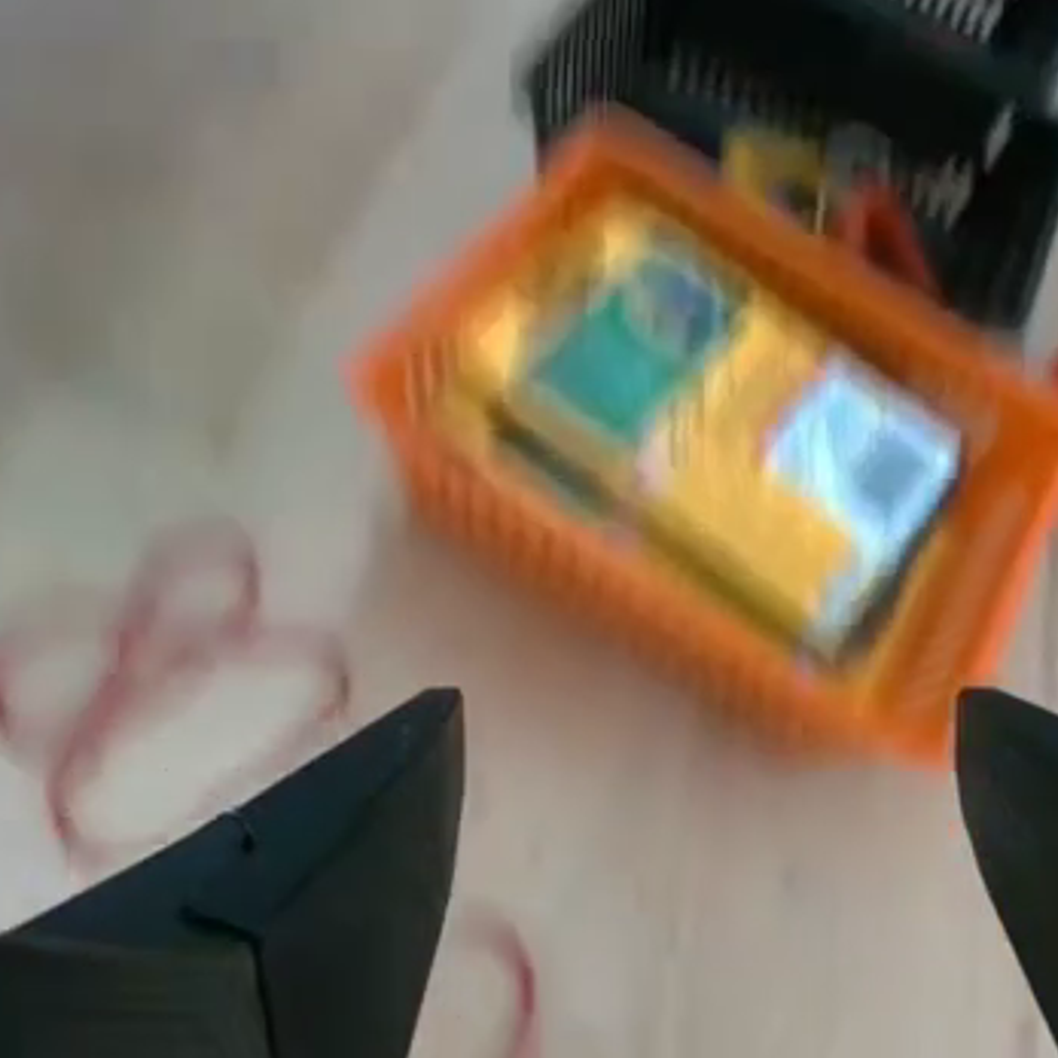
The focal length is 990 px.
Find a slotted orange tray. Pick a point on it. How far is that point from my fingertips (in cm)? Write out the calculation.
Where the fingertips would meet: pixel (705, 722), depth ≈ 11.0 cm
Slotted orange tray: pixel (867, 708), depth ≈ 22.4 cm
Ahead = object depth - fingertip depth = 22.4 - 11.0 = 11.4 cm
Right of the fingertips ≈ 4.7 cm
Down from the fingertips ≈ 1.7 cm
Total distance = √(ahead² + right² + down²) = √(11.4² + 4.7² + 1.7²) = 12.4 cm
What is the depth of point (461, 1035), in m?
0.21
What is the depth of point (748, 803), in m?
0.25
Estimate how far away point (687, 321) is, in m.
0.25
